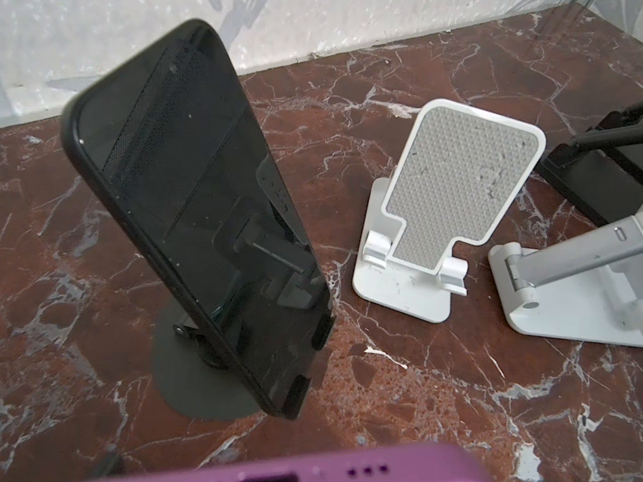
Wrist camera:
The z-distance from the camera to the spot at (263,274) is 15.7 cm.
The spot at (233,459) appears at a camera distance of 18.8 cm.
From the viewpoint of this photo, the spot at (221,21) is 36.9 cm away.
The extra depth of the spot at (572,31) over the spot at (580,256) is 32.8 cm.
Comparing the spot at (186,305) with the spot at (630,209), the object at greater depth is the spot at (630,209).
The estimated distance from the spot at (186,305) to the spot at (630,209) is 39.4 cm.
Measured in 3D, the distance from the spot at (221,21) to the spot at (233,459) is 36.0 cm.
